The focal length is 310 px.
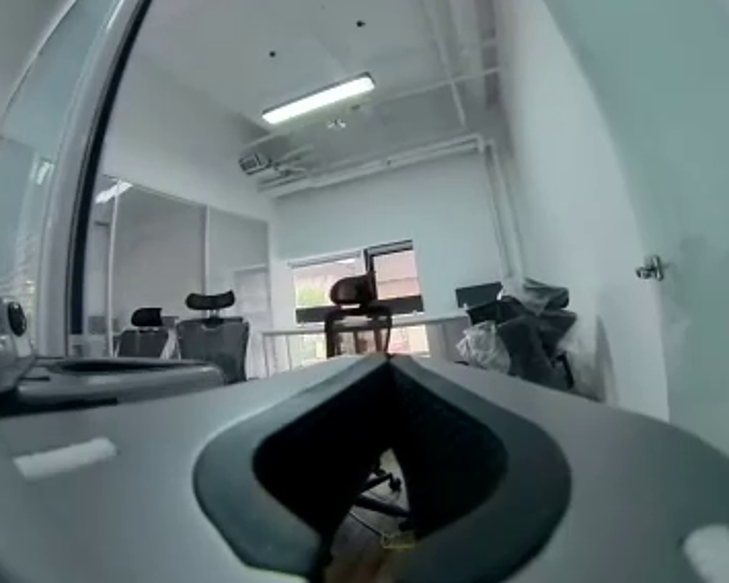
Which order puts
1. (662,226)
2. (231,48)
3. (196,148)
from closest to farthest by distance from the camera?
(662,226)
(231,48)
(196,148)

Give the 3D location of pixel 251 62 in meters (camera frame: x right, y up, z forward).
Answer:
(-1.404, 2.550, 2.879)

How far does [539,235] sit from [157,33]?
181.32 inches

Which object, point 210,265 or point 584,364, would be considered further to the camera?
point 210,265

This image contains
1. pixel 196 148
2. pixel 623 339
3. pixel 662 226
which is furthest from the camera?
pixel 196 148

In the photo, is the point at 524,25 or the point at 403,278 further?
the point at 403,278

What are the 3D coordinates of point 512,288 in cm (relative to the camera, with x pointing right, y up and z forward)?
(95.6, -1.3, 192.2)

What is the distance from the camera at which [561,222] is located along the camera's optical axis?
2.013 m

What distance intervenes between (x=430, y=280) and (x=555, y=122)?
2.757m

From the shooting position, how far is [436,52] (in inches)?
110.04

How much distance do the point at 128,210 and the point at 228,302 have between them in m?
1.939

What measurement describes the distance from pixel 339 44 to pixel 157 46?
206.9cm

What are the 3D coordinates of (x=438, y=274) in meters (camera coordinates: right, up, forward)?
(0.972, 0.210, 4.074)

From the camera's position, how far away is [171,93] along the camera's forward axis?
3106mm

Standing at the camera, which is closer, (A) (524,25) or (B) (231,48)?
(A) (524,25)

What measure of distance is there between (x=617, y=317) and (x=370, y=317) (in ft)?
4.249

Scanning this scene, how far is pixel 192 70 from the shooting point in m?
2.858

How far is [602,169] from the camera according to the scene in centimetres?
108.0

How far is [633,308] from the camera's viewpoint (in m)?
1.132

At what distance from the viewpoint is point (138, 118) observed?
110.34 inches

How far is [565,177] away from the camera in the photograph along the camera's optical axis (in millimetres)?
1658

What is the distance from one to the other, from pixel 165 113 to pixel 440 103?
374.4 centimetres

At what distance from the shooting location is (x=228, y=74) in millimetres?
3037
